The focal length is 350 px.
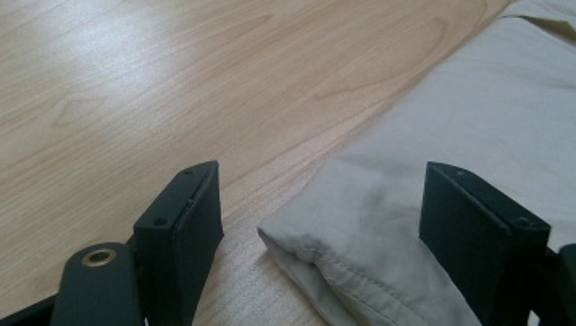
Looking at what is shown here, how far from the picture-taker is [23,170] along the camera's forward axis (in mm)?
121

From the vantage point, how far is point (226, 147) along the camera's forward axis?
0.133 m

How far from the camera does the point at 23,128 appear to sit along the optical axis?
0.131 meters

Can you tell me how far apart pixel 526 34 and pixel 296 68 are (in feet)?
0.373

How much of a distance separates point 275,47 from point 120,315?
5.57 inches

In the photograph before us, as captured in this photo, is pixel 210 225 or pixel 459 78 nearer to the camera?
pixel 210 225

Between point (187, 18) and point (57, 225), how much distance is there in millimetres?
116

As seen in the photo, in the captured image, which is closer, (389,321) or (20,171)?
(389,321)

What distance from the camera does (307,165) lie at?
0.130 m

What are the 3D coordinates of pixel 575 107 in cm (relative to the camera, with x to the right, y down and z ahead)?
(12.4, -2.4, 14.9)

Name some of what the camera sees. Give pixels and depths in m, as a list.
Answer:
- shorts (352,268): 0.093 m

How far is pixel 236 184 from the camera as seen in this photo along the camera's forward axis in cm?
12.3

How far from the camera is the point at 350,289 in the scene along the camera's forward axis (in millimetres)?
93

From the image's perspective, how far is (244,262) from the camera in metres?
0.108

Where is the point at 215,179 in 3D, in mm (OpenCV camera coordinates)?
(-19, 5, 93)

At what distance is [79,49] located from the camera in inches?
6.26

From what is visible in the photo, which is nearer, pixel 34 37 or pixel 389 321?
pixel 389 321

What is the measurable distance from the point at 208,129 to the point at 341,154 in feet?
0.174
